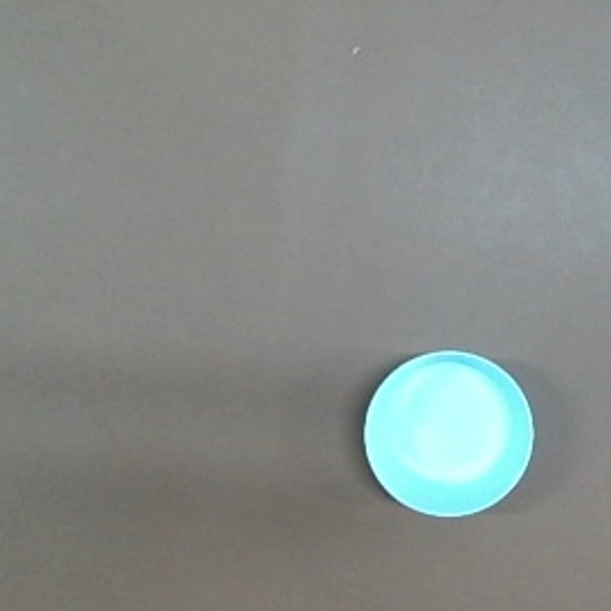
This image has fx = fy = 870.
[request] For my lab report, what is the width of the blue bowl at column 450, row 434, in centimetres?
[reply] Roughly 12.4 cm.
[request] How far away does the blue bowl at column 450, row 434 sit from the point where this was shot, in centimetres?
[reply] Roughly 65.1 cm.
